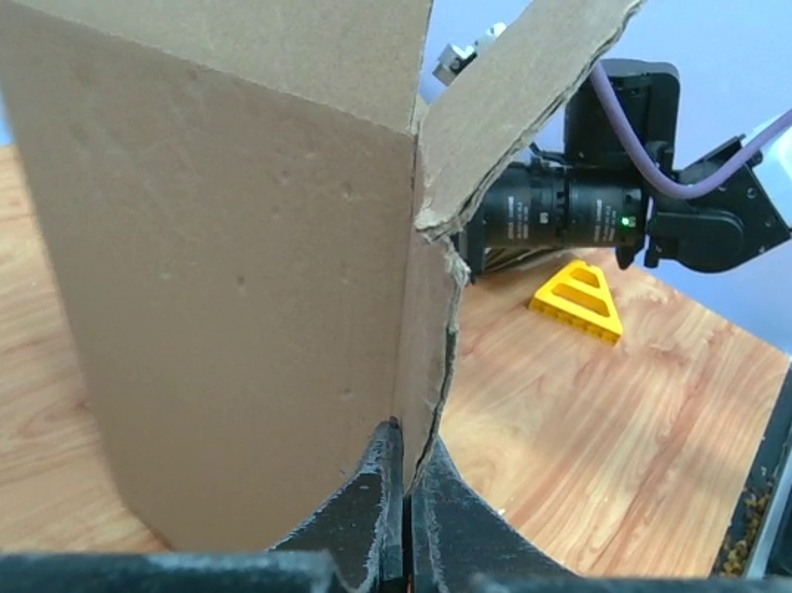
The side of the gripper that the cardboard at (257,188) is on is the left.
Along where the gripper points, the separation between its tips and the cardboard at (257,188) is 50mm.
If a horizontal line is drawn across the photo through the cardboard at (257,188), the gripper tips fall below it.
